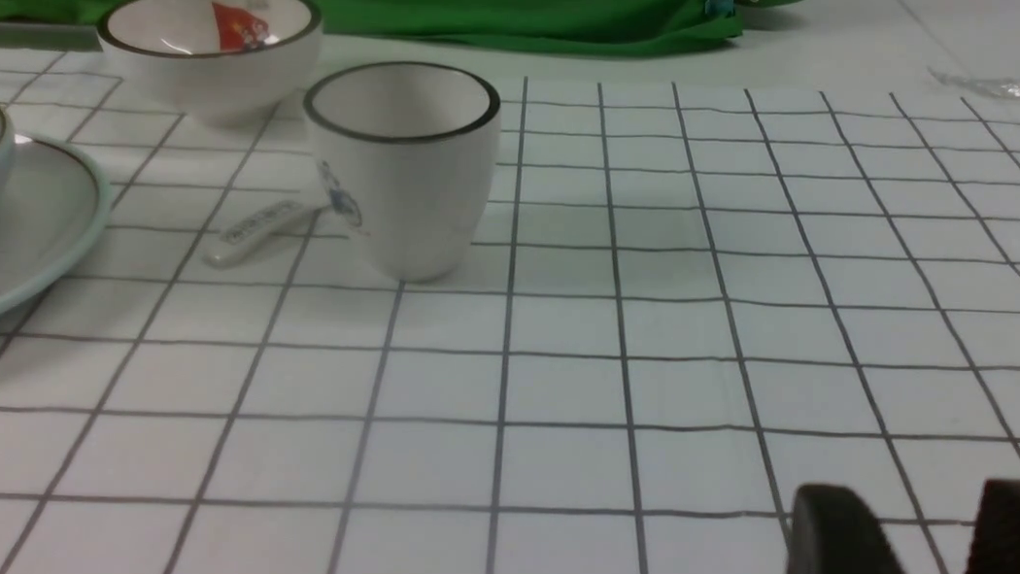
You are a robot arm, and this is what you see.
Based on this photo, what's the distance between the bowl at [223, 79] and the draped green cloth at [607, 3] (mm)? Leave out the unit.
281
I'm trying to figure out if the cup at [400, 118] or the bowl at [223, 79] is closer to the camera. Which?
cup
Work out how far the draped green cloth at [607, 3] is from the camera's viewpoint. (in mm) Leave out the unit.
628
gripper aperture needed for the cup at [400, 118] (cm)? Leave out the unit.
7.0
